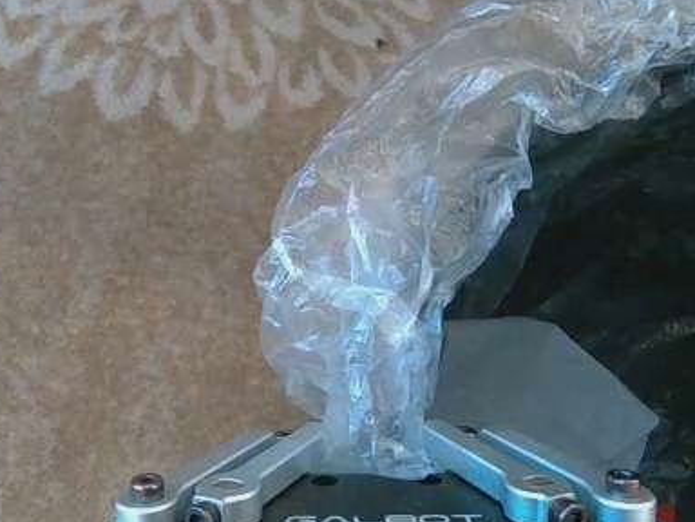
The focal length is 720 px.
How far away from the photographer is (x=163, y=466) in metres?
0.443

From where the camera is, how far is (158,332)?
1.531ft

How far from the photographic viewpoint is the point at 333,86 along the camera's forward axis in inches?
21.75

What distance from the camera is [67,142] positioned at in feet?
1.606

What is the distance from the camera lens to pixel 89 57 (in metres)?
0.511

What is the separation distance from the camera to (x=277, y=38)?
0.553 metres

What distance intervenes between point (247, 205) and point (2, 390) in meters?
0.199

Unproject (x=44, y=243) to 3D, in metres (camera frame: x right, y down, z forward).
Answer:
(-0.201, -0.011, 0.466)

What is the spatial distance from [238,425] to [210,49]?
0.915 feet

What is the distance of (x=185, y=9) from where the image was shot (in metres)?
0.541

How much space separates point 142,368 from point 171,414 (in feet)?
0.114

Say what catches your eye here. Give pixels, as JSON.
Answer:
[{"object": "crinkled clear plastic bag", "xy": [464, 220]}]

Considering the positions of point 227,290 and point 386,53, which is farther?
point 386,53

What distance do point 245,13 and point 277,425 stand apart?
315mm

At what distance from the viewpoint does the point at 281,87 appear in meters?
0.541

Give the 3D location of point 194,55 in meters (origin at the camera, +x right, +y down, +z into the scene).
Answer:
(-0.115, -0.155, 0.532)
